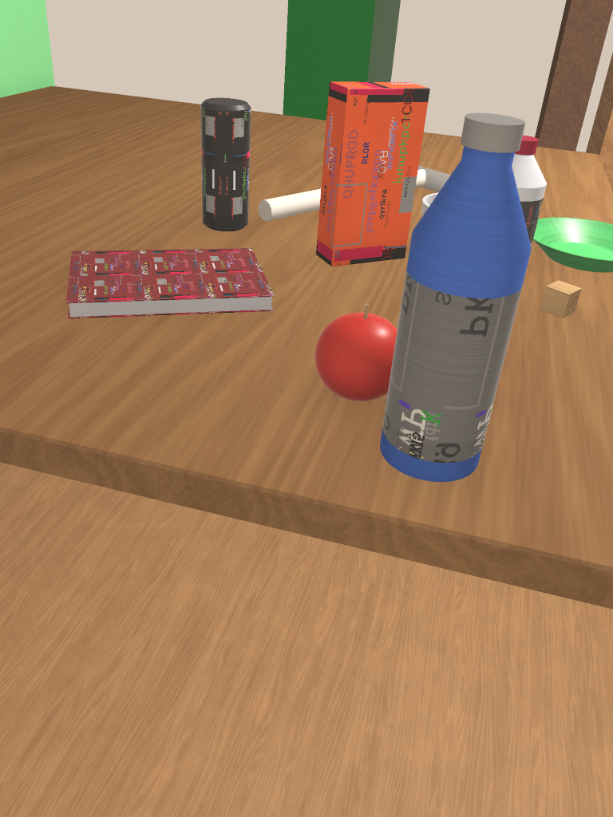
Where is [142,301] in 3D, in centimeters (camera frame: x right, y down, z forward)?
(-14.0, -9.1, 60.1)

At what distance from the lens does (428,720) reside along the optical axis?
41.71 inches

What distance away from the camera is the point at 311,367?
1.808 ft

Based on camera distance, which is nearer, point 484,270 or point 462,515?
point 484,270

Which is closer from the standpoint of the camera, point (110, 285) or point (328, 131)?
point (110, 285)

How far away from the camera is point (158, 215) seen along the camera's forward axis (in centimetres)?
83.6

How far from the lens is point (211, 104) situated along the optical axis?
73.6cm

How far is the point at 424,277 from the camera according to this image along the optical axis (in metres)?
0.380

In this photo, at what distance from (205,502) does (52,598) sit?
2.930 feet

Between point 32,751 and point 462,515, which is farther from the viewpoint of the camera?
point 32,751

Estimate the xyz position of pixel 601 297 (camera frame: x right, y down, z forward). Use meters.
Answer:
(0.298, -0.112, 0.713)

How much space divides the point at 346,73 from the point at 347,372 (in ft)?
7.773

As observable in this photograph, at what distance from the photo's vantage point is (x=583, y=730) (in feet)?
3.490

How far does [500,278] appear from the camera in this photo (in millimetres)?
369

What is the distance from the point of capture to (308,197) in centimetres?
86.5

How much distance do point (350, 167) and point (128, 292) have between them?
24.9 centimetres

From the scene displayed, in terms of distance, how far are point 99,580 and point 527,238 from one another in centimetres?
107.3

